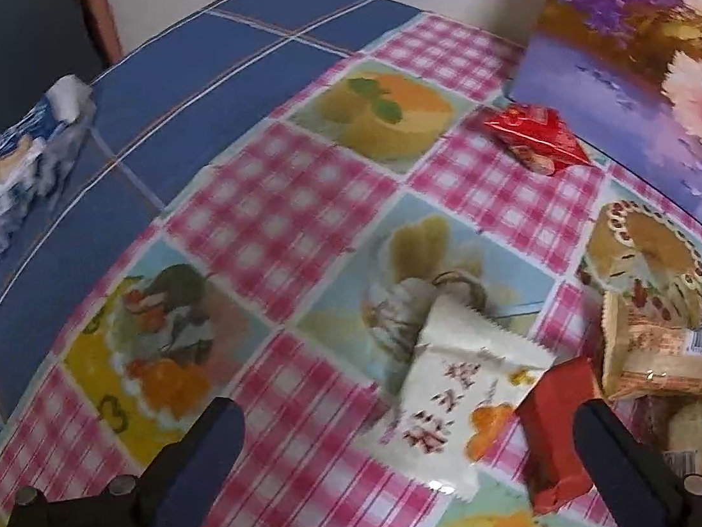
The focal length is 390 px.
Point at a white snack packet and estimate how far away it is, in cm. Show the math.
Position in the image: (473, 371)
Edge pixels: (407, 373), (502, 428)
Size in the image = √((502 − 407)² + (428 − 373)²) = 110 px
Physical size ≈ 5.2 cm
Distance from the camera = focal length × physical size ÷ size in the image = 390 × 5.2 ÷ 110 = 18.4 cm
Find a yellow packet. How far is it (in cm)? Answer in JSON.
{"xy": [651, 356], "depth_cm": 18.6}
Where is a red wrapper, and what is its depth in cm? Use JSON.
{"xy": [534, 134], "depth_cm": 22.9}
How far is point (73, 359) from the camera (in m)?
0.188
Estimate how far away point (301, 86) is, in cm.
30.5
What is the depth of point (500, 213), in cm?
25.6
